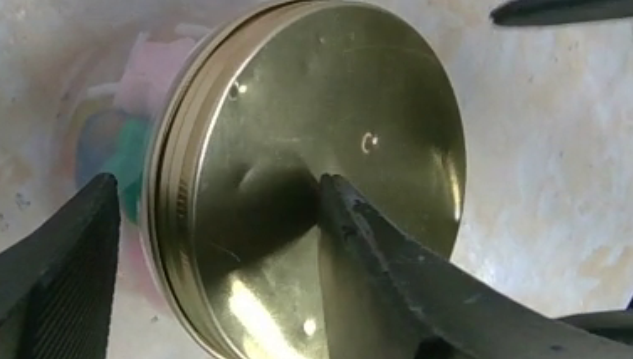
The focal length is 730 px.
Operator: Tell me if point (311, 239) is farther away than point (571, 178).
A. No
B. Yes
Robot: A
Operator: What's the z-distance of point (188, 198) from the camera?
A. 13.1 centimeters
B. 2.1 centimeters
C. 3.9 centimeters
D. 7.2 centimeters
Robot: A
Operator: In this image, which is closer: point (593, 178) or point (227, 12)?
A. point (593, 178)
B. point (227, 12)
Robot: B
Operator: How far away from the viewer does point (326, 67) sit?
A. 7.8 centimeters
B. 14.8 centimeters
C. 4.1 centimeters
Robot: B
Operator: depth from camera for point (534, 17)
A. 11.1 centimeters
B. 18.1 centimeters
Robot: B
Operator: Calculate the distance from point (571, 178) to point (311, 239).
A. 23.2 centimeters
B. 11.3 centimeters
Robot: A
